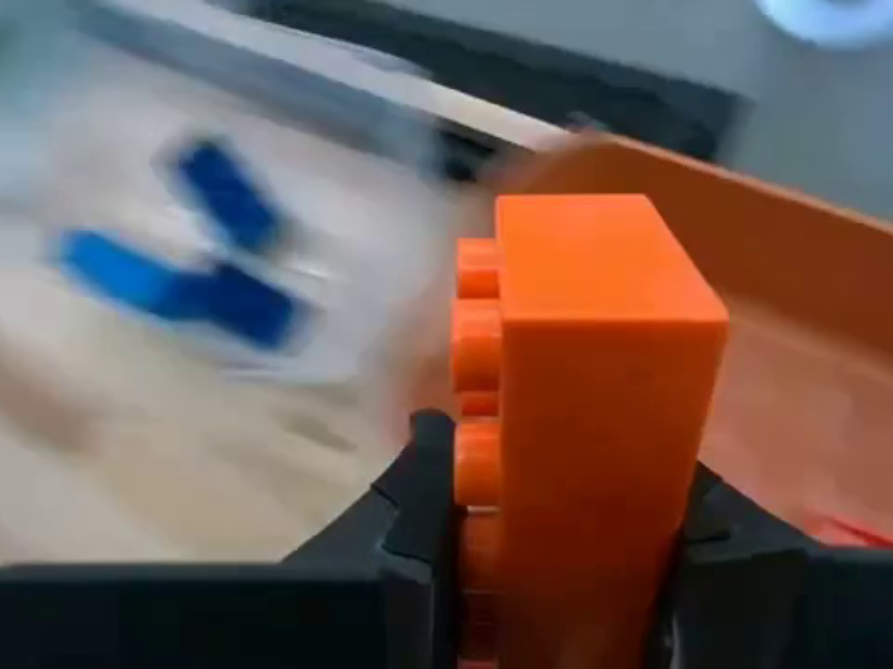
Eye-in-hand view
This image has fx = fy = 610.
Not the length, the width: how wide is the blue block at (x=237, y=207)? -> about 2.8 centimeters
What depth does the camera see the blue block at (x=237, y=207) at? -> about 30.5 centimeters
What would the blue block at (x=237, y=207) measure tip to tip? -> about 6.5 centimeters
